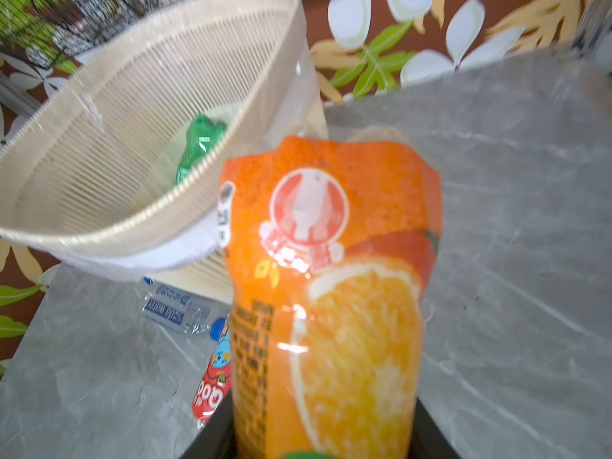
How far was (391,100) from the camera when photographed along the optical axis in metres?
0.540

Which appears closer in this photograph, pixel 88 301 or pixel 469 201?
pixel 469 201

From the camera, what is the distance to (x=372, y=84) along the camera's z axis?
22.73 inches

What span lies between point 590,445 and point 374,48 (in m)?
0.621

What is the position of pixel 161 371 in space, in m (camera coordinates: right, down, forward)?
(-0.230, 0.213, 0.423)

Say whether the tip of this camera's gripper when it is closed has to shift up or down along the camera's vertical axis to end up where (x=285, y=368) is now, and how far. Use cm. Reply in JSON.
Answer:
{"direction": "up", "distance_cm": 2.3}

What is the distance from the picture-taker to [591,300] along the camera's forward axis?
0.283 meters

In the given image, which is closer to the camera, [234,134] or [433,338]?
[234,134]

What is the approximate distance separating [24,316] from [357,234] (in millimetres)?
868

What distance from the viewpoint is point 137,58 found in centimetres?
29.6

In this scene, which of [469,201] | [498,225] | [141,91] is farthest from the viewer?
[469,201]

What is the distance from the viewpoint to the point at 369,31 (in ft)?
1.615

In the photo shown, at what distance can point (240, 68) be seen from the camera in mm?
298

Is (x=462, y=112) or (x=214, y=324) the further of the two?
(x=462, y=112)

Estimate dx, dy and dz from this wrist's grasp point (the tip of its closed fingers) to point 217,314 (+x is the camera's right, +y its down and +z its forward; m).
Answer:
(-0.135, 0.070, 0.299)

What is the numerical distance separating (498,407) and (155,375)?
476 millimetres

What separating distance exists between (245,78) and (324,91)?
1.110ft

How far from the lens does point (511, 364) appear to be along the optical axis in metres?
0.282

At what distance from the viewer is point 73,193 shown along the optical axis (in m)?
0.262

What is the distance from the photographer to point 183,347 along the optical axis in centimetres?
43.0

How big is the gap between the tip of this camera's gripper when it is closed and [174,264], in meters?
0.108

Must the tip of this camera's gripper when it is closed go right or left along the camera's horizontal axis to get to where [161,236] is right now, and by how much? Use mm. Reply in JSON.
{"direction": "left", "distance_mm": 75}

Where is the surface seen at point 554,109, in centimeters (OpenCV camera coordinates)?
(40.8, -18.4, 40.5)

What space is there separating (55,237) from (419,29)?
0.611 meters

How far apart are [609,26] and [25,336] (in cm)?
127.2

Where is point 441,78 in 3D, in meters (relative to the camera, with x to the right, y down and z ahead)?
(0.282, -0.293, 0.522)

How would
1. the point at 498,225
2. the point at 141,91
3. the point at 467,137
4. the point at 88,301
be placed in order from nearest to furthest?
the point at 141,91 < the point at 498,225 < the point at 467,137 < the point at 88,301
